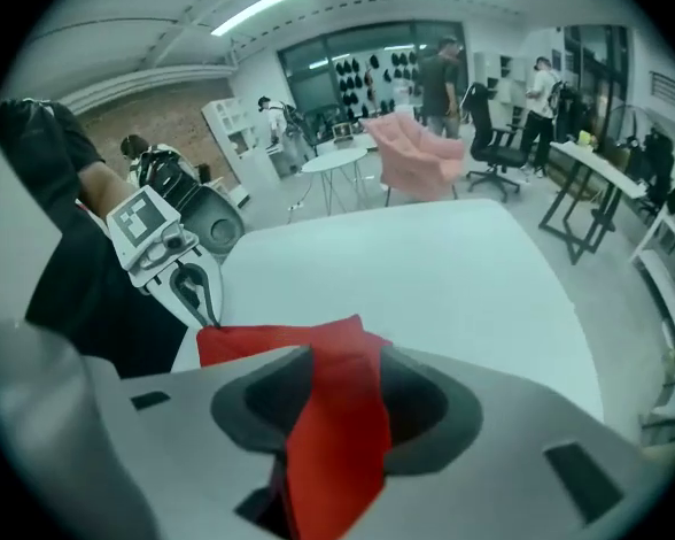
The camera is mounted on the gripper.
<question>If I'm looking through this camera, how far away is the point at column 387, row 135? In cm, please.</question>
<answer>123.6 centimeters</answer>
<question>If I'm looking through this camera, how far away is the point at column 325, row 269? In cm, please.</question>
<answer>29.1 centimeters</answer>
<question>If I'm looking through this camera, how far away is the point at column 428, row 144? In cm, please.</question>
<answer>122.9 centimeters</answer>
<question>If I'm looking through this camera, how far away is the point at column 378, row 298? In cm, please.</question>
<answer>23.1 centimeters</answer>
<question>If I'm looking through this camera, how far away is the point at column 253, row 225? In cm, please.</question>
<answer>228.7 centimeters</answer>
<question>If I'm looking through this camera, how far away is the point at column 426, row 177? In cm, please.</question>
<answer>110.0 centimeters</answer>
